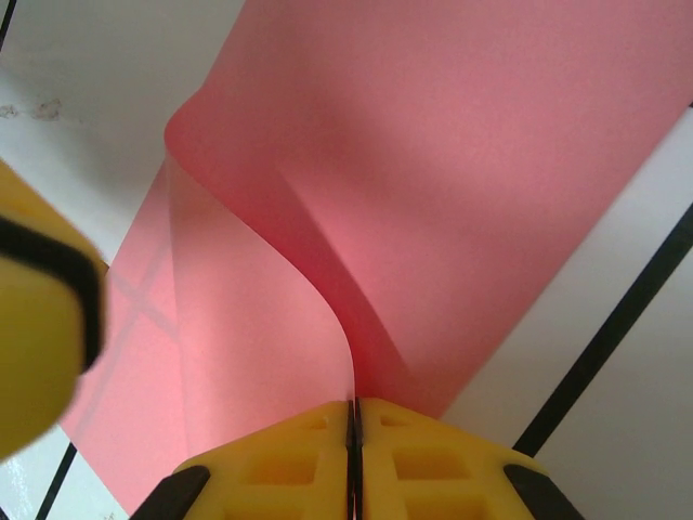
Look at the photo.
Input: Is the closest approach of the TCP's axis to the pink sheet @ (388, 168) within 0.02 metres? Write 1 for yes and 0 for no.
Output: 0
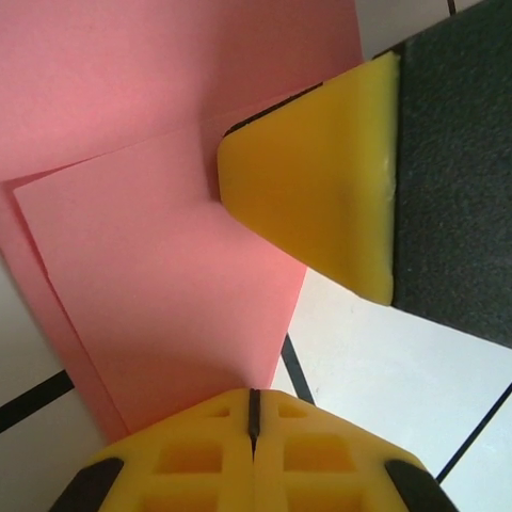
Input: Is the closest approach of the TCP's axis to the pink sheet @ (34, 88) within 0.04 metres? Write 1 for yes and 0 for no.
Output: 0
